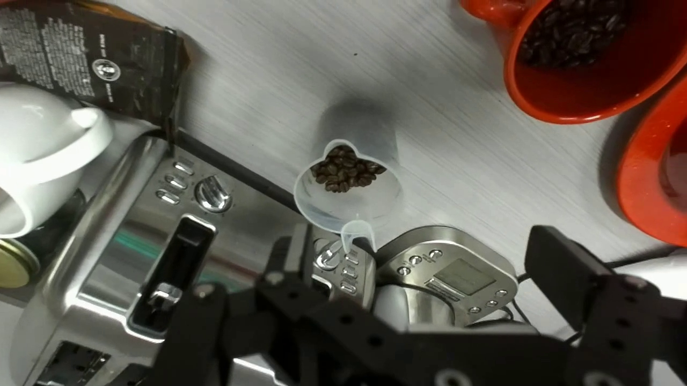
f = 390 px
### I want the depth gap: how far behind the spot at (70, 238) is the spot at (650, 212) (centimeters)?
8.9 cm

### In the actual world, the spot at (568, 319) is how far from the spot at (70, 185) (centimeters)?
33.4 cm

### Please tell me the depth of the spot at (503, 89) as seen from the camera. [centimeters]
30.6 cm

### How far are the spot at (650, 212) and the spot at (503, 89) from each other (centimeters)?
19.1 cm

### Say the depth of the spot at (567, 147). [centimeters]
34.1 cm

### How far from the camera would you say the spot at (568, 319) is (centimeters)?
13.5 cm

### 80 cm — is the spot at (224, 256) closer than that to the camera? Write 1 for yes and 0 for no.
1

